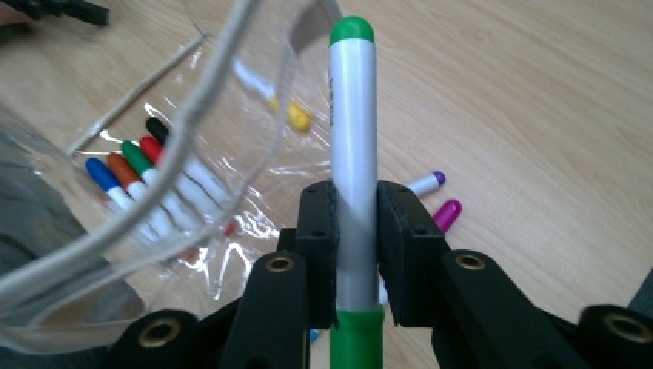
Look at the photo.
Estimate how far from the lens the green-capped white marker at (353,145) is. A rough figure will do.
4 in, roughly.

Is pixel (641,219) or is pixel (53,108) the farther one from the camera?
That would be pixel (53,108).

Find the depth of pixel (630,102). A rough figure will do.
Around 13 in.

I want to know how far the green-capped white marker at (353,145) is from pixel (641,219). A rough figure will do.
Estimated: 12 in.

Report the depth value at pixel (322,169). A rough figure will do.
I'd say 12 in.

